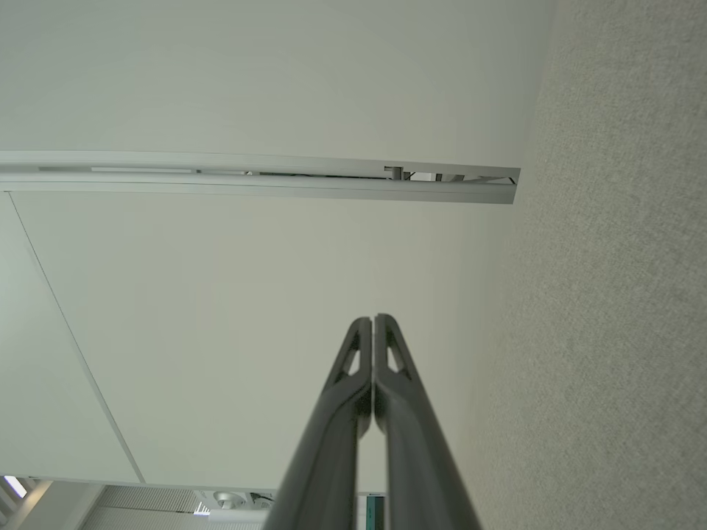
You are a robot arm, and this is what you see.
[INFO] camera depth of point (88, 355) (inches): 33.6
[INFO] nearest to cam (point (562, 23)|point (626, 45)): point (626, 45)
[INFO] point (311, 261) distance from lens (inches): 29.9
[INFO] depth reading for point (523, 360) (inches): 11.7
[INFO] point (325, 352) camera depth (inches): 33.1
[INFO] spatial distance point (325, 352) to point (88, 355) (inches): 22.0
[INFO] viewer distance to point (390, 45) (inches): 23.7
